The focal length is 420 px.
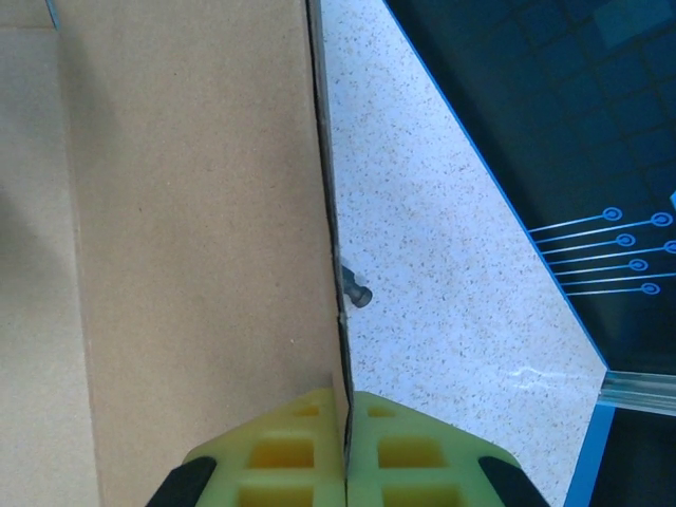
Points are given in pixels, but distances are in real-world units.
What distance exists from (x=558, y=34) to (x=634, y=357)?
1.429ft

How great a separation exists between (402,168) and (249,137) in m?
0.279

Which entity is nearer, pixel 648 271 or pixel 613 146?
pixel 613 146

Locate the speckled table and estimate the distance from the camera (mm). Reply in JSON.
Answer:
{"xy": [455, 264], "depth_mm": 413}

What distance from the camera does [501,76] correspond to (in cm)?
41.0

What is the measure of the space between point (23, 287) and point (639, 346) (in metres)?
0.649

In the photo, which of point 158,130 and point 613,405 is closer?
point 158,130

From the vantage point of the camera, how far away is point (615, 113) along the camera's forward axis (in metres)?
0.373

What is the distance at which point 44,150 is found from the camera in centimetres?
20.1

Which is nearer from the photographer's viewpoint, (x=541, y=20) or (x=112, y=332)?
(x=112, y=332)

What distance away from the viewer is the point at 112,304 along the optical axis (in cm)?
18.6

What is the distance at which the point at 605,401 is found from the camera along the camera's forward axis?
56.7 centimetres

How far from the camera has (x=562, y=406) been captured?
0.490m

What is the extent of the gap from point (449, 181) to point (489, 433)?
257mm

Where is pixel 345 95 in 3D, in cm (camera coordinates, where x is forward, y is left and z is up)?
(36.1, -0.6, 14.2)

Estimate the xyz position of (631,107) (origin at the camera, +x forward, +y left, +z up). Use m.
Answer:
(0.363, -0.259, 0.134)

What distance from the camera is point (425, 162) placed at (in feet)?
1.337

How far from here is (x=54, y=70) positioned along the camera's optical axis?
0.672 feet
